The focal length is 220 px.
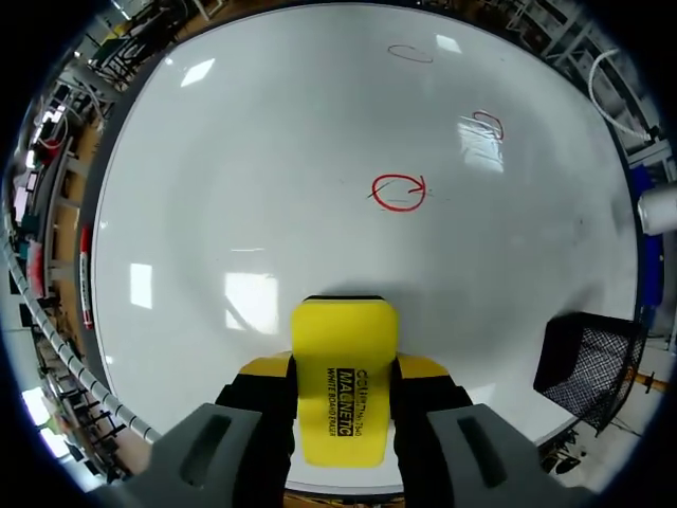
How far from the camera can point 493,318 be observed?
128mm

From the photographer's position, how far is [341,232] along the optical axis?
0.135 metres

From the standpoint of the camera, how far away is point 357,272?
5.24 inches

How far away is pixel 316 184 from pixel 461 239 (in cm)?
10.1

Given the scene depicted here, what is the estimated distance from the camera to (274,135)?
5.49 inches

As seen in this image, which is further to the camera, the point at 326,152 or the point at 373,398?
the point at 326,152

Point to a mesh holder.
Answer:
(584, 365)

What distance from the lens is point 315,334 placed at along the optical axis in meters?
0.093

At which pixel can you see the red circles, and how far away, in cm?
(400, 192), 13.5 cm

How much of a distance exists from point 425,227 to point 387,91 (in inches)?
4.52

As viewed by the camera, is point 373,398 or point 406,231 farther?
point 406,231

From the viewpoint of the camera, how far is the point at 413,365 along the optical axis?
86 millimetres

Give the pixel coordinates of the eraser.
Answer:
[344, 369]

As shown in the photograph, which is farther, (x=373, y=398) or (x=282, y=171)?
(x=282, y=171)

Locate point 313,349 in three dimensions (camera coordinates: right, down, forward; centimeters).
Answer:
(-1.4, 4.0, 9.3)

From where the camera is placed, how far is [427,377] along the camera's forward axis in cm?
7.6

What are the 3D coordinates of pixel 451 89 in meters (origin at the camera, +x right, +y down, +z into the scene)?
(0.095, -0.150, 0.138)

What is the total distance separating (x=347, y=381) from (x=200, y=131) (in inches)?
8.57

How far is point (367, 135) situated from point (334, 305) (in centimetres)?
11.5

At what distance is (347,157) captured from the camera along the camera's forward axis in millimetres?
137
